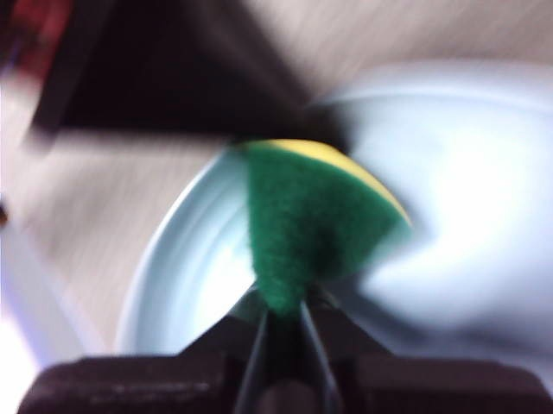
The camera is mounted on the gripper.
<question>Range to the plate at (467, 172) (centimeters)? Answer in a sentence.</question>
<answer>From the lens, the plate at (467, 172) is about 18.1 cm away.</answer>
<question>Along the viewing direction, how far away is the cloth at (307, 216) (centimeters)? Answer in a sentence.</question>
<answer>The cloth at (307, 216) lies at roughly 13.1 cm from the camera.</answer>
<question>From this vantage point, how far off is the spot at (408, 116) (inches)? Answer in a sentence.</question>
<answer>The estimated depth of the spot at (408, 116) from the camera is 7.6 in.</answer>
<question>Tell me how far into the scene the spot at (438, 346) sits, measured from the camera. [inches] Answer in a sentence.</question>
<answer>From where the picture was taken, the spot at (438, 346) is about 7.2 in away.</answer>
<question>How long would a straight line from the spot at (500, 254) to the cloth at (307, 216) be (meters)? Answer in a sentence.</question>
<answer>The spot at (500, 254) and the cloth at (307, 216) are 0.101 m apart.</answer>
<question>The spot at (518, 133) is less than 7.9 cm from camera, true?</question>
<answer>no</answer>
